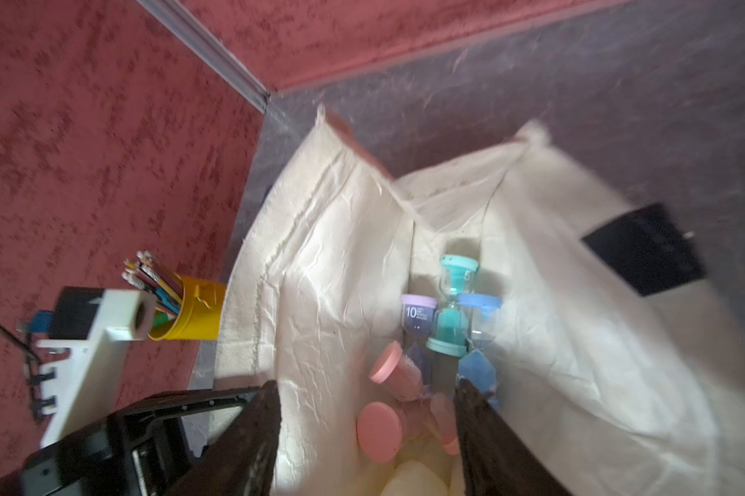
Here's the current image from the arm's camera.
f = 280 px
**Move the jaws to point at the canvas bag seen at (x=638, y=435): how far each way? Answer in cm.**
15.5 to the right, 7.6 down

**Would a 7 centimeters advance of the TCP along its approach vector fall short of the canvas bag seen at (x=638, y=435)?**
No

